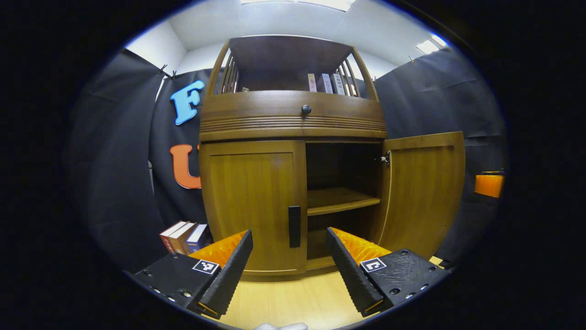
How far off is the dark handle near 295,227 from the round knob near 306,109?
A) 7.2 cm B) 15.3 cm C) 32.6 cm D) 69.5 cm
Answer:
C)
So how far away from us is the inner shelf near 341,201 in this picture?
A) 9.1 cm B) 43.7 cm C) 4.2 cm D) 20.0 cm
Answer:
B)
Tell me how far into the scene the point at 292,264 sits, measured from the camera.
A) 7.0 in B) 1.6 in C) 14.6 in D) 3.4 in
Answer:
C)
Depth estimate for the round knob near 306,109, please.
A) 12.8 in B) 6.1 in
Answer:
A)
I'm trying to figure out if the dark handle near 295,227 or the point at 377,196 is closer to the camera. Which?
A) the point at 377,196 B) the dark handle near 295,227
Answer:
B)
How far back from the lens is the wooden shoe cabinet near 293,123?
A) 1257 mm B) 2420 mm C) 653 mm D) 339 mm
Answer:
D)
